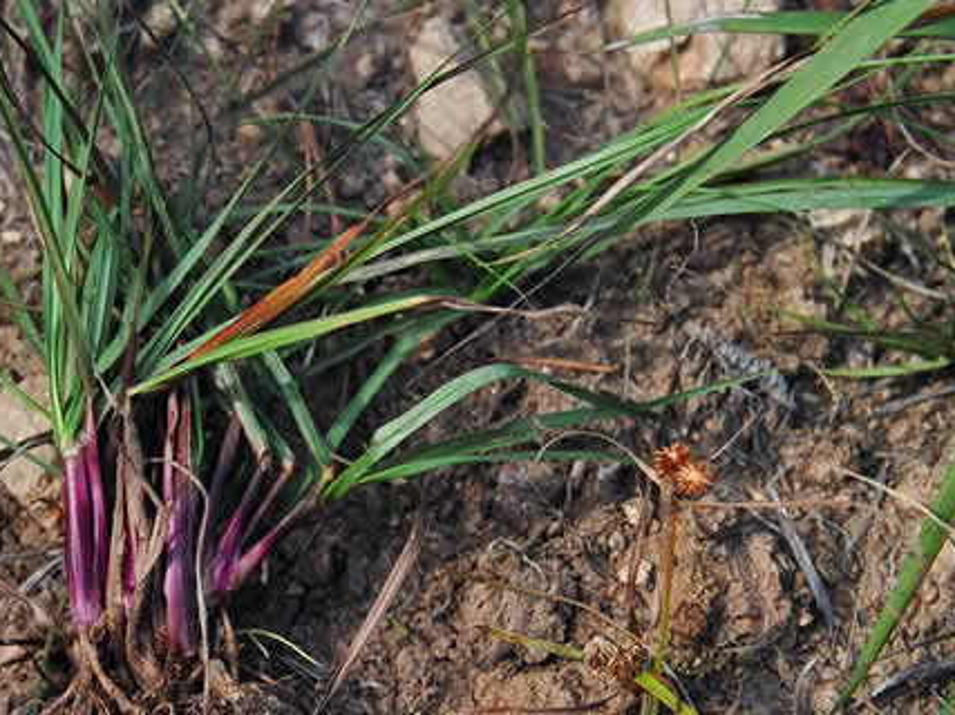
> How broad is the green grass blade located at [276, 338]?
0.4 centimeters
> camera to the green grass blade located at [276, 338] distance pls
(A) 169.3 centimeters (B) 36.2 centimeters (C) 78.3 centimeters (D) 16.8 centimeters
(B) 36.2 centimeters
